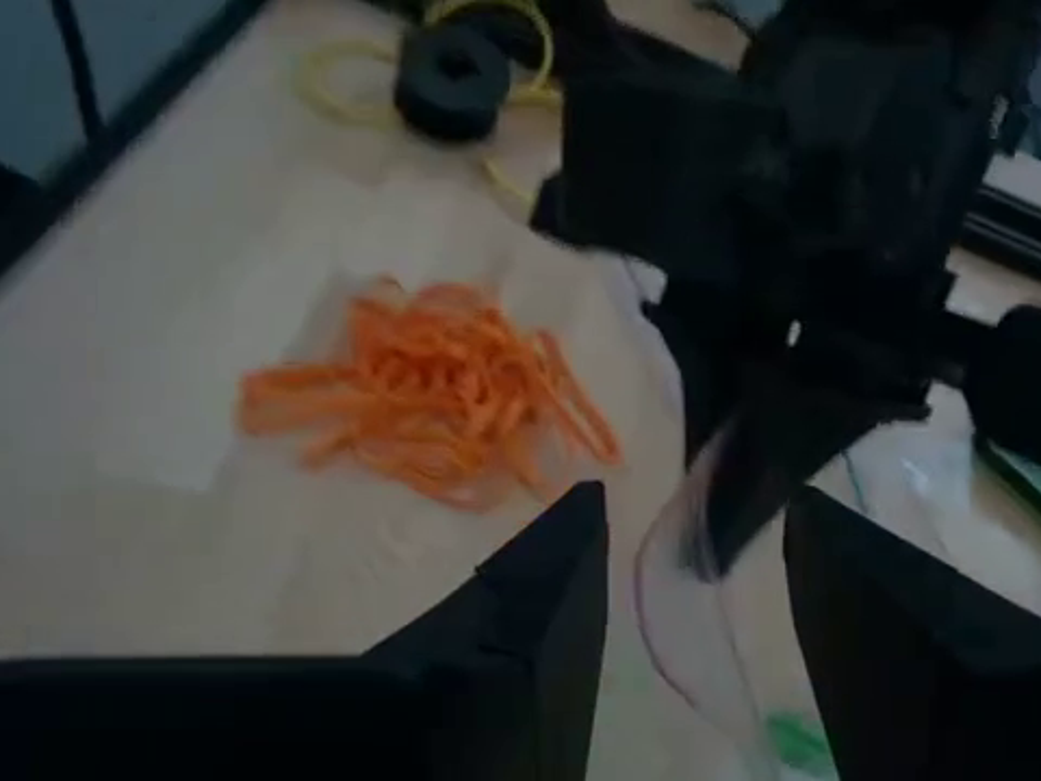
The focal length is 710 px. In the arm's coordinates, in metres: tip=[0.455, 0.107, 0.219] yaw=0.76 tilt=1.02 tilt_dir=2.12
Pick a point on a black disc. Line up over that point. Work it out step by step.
Black disc: at (454, 66)
Spot straight below the gripper: (470, 745)
Offset right in the picture ~ -0.065 m
Offset up in the picture ~ 0.363 m
Picture right, in the arm's axes = (cos(yaw), sin(yaw)) = (cos(0.76), sin(0.76)) = (0.725, 0.689)
Picture up, in the arm's axes = (-sin(yaw), cos(yaw)) = (-0.689, 0.725)
Move = offset right * picture right + offset up * picture up = -0.065 * (0.725, 0.689) + 0.363 * (-0.689, 0.725) = (-0.297, 0.218) m
New position = tip + move = (0.455, 0.107) + (-0.297, 0.218) = (0.158, 0.325) m
Length of the move = sqrt((-0.297)**2 + 0.218**2) = 0.368 m
Lined up before the move (within 0.02 m)? 0.368 >= 0.02, so no
